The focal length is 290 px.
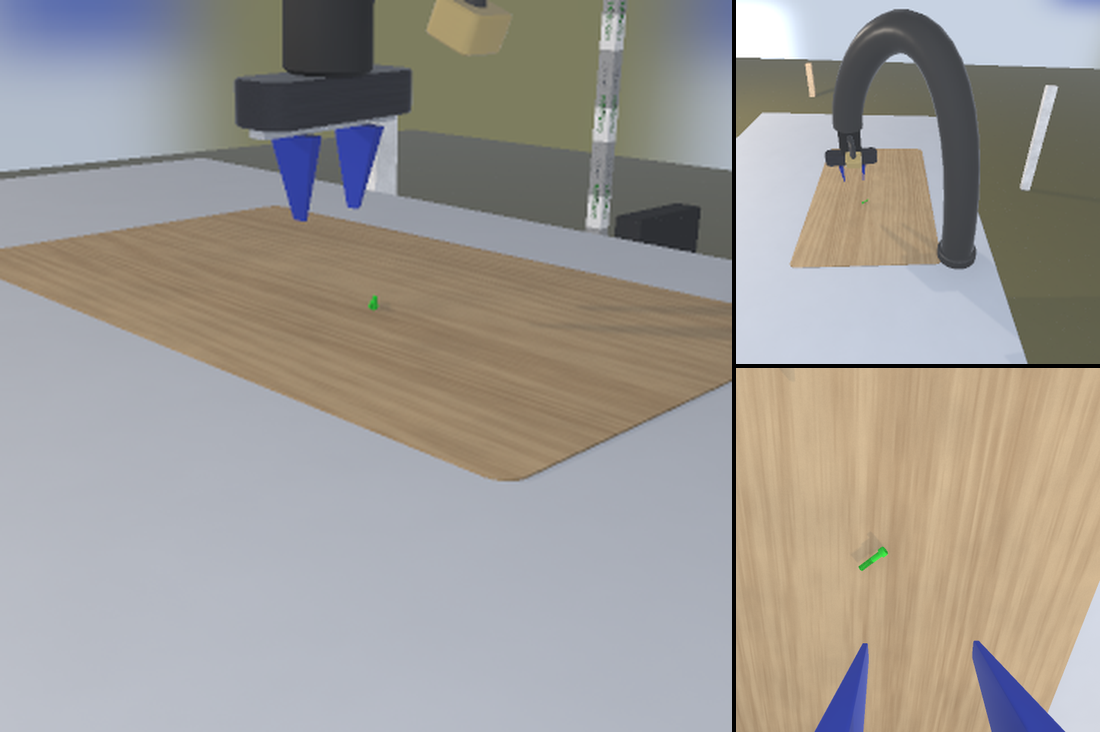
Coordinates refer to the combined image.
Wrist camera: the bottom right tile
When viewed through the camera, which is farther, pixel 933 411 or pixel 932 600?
pixel 932 600

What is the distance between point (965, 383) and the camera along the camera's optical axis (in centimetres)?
15.0

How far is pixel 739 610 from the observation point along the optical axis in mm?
196

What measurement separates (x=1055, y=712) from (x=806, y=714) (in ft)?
0.68

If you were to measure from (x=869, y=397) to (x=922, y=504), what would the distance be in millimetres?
64

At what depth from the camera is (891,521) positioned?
0.579 ft

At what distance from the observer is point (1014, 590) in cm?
20.0

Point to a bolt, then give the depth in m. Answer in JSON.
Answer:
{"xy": [874, 558], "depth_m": 0.180}

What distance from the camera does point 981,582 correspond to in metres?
0.20

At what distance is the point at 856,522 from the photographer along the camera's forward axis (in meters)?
0.17

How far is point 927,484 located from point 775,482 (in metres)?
0.09

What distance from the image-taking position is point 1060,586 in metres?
0.20

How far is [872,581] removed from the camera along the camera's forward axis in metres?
0.19

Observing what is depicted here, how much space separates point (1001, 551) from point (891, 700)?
0.15 m

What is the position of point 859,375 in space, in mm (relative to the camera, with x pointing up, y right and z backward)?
(88, -29, -145)

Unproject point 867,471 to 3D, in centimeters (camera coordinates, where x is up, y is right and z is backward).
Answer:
(4.5, -2.9, -16.4)
